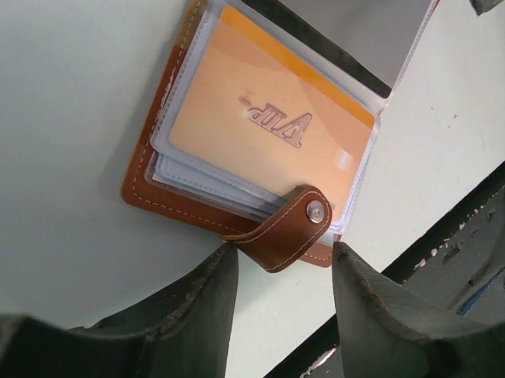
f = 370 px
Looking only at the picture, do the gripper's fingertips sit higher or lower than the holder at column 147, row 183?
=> Lower.
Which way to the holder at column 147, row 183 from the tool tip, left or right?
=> Left.
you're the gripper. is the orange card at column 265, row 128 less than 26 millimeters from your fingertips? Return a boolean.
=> False
